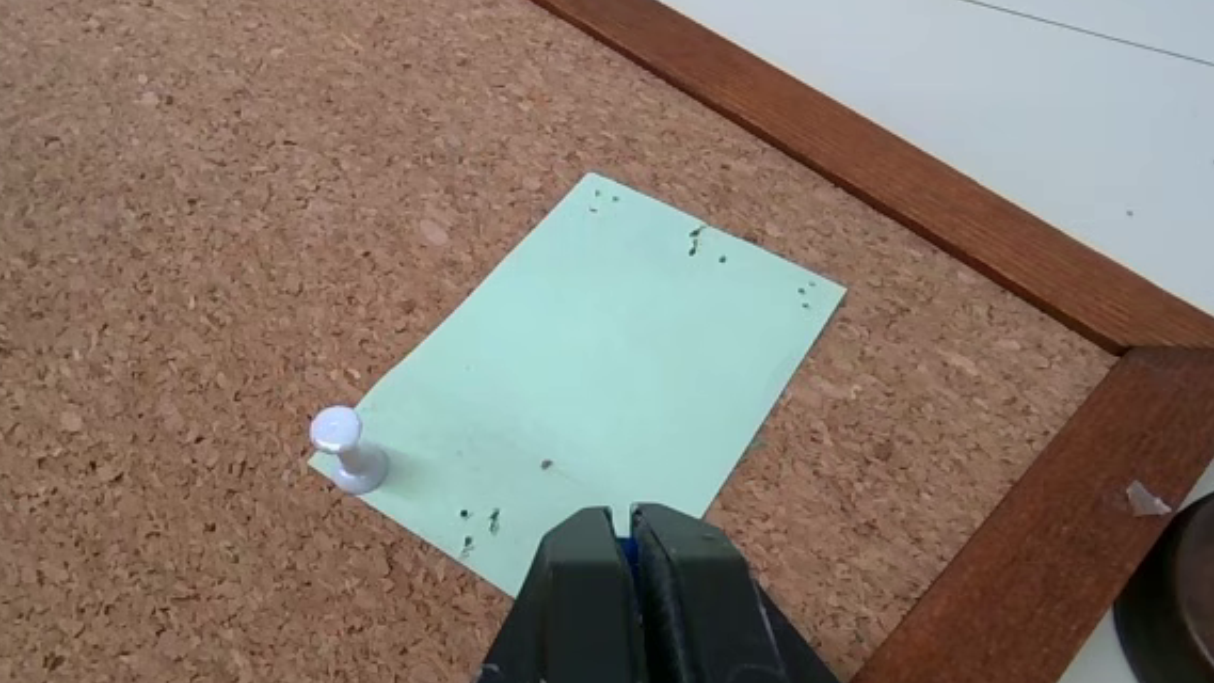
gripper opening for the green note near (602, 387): 0.049 meters
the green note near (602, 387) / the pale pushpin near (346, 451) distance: 0.040 meters
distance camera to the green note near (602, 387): 0.124 meters
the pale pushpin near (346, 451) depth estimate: 0.105 meters
